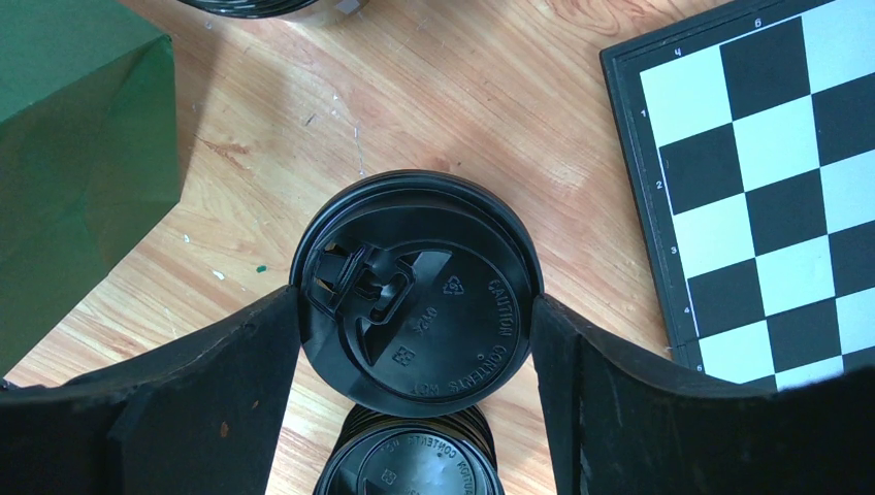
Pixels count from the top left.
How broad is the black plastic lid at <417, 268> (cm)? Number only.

7.8

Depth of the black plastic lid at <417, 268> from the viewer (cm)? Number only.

13.6

